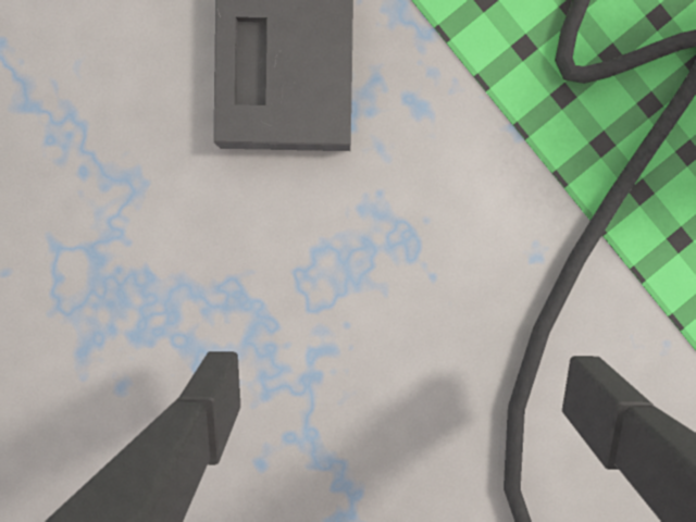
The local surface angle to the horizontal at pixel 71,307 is 0 degrees.
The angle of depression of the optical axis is 89 degrees.
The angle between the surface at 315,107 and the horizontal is 0 degrees.
